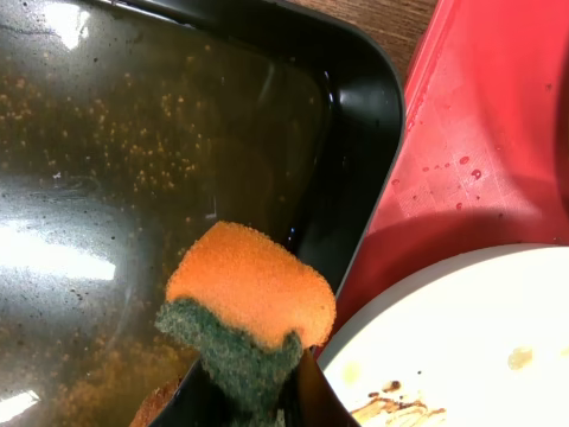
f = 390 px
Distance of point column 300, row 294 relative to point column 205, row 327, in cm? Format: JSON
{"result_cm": 2.1}
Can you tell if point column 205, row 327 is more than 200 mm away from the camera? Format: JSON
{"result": false}
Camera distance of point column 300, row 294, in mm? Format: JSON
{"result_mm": 82}
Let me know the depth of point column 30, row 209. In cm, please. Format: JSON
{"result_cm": 12.8}
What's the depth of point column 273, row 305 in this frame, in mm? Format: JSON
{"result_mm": 78}
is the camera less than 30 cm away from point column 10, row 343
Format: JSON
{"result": true}
